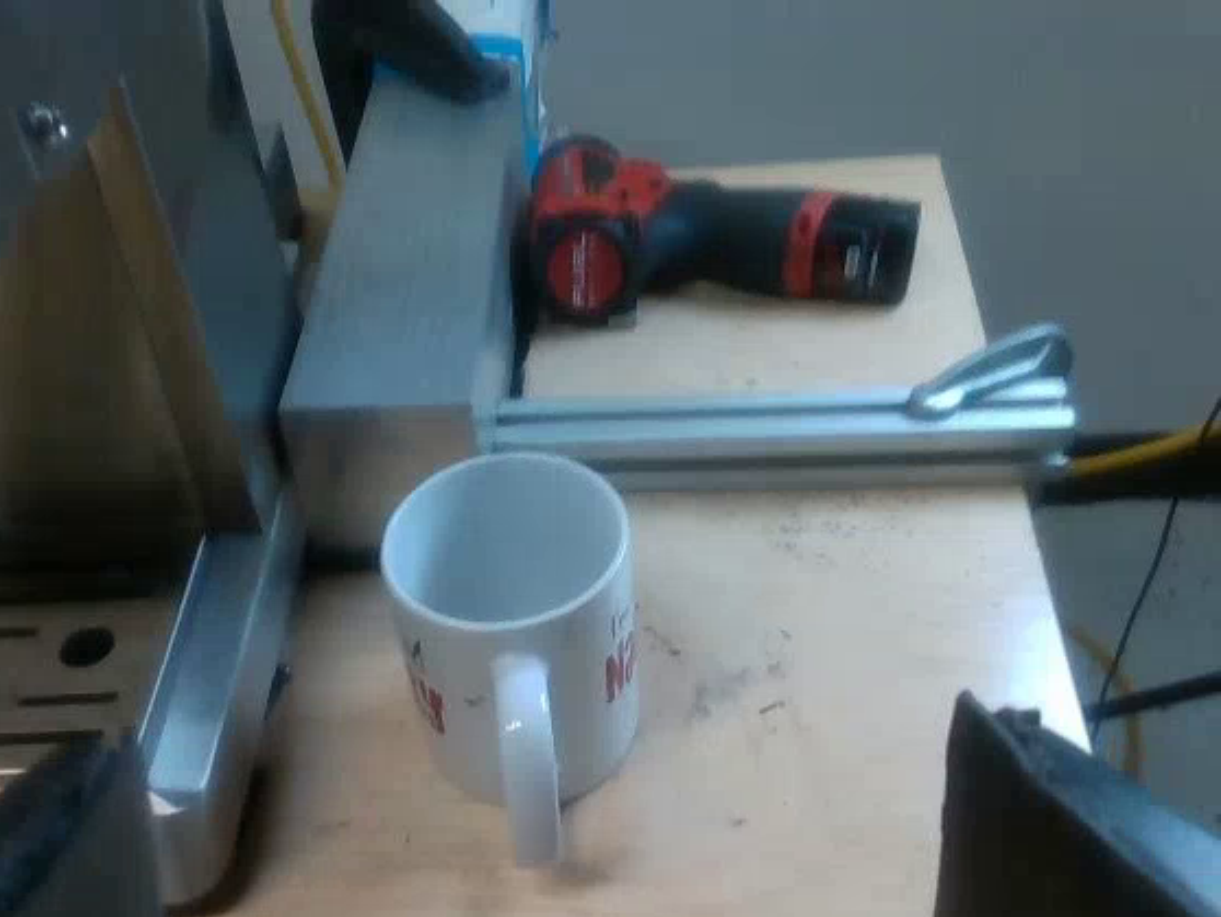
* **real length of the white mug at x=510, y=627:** 13.7 centimetres
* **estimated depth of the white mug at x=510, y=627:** 40.3 centimetres
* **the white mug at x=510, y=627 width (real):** 7.5 centimetres
